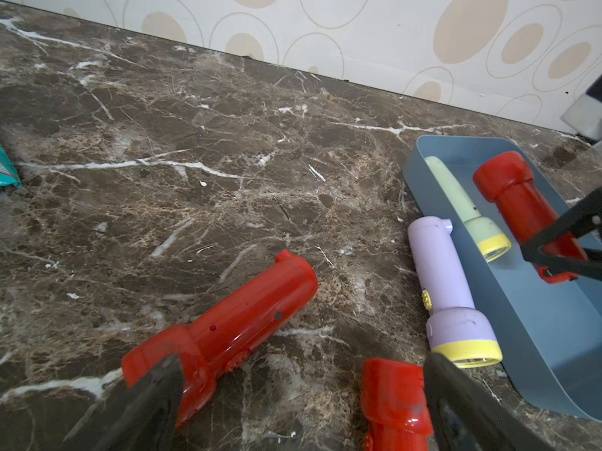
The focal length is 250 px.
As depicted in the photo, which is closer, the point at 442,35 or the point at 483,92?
the point at 442,35

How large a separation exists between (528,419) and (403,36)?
0.471 meters

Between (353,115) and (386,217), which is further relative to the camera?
(353,115)

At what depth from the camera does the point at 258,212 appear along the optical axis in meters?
0.237

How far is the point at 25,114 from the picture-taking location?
0.739ft

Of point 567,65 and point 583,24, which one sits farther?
point 567,65

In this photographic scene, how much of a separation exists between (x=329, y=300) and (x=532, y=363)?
15.4cm

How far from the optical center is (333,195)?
271 mm

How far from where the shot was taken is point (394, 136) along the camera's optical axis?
1.169 ft

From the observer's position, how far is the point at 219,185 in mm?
241

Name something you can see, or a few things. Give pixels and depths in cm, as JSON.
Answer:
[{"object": "red flashlight", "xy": [519, 203], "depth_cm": 24.3}, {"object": "lilac flashlight", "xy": [445, 285], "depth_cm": 20.8}]

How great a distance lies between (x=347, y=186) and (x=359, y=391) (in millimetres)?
184

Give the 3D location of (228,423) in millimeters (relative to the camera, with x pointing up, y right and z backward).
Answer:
(-114, -44, -156)

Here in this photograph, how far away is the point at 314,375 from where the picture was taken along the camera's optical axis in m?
0.181

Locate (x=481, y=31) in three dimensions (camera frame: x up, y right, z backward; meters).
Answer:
(0.291, 0.289, -0.401)

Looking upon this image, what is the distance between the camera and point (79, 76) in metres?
0.264

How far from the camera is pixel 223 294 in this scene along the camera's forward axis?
0.634 feet

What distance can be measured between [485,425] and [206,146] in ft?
0.894
